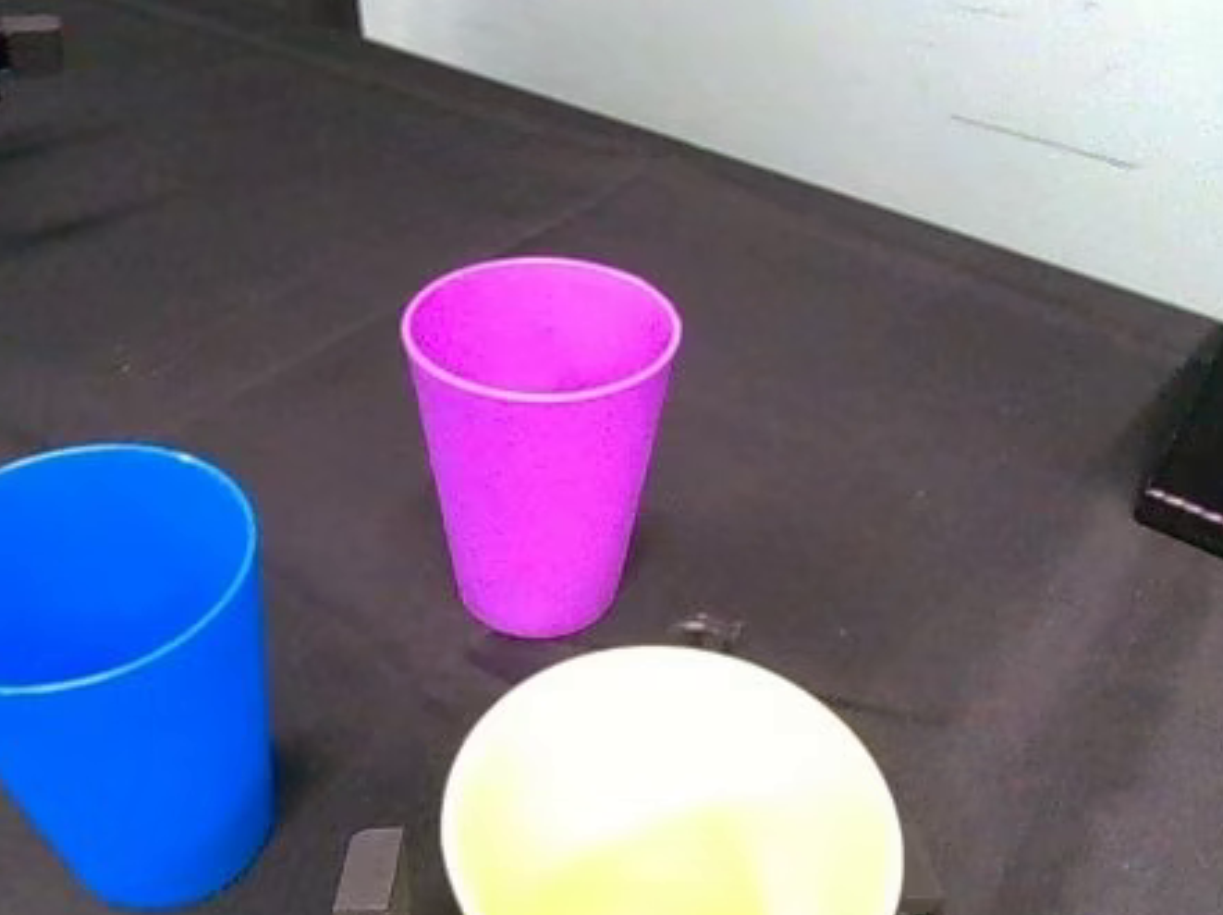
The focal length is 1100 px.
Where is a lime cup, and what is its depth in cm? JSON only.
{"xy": [669, 805], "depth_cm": 18.9}
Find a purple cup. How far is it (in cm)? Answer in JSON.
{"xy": [539, 442], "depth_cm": 23.5}
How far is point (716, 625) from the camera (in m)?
0.293
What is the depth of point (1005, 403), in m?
0.378
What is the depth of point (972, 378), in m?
0.390
